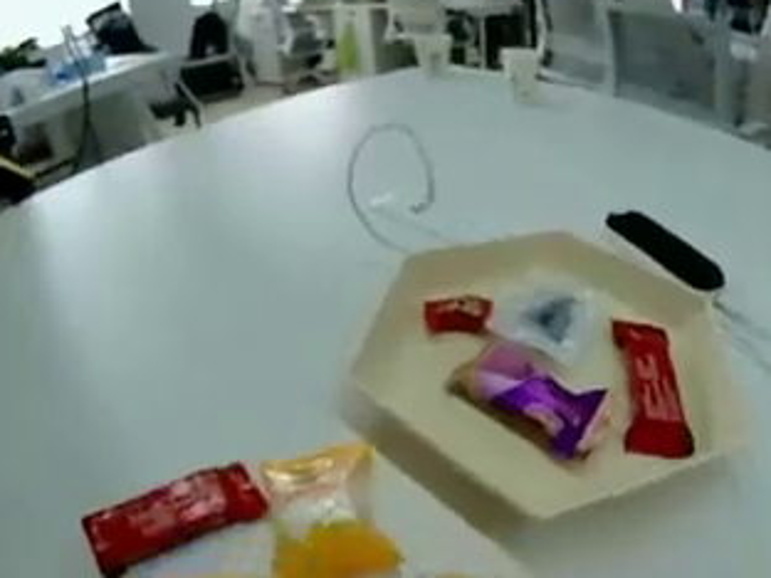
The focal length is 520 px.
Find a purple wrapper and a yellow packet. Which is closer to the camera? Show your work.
Purple wrapper: pixel (502, 381), depth ≈ 24.7 cm
Yellow packet: pixel (332, 544), depth ≈ 19.6 cm
Depths: 19.6 < 24.7
Answer: yellow packet
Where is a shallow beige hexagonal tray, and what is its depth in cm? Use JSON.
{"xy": [399, 371], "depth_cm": 28.2}
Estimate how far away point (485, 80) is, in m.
0.872
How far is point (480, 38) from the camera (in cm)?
338.1
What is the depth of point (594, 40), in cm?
167.4
